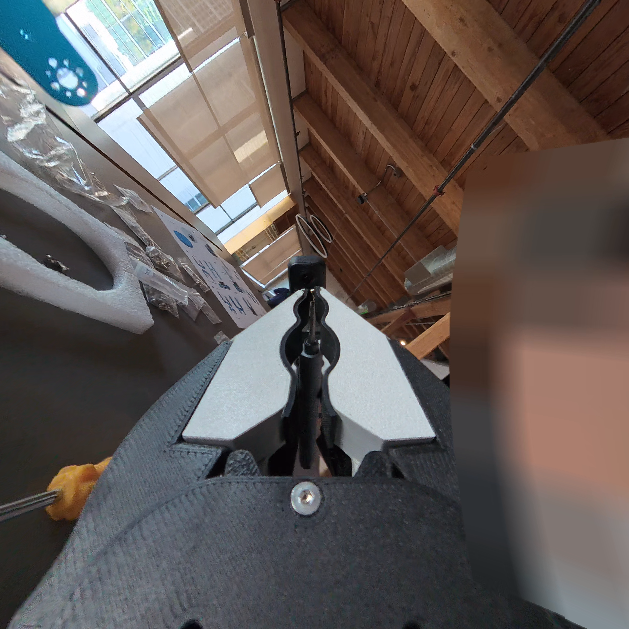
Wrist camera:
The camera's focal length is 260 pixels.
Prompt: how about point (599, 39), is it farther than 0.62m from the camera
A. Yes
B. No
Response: A

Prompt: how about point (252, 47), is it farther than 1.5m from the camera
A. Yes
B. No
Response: A

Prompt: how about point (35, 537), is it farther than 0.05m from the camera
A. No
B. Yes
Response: B

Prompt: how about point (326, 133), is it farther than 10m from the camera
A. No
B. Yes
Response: A

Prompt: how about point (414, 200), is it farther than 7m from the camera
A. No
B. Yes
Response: A

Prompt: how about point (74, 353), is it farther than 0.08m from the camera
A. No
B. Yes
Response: B

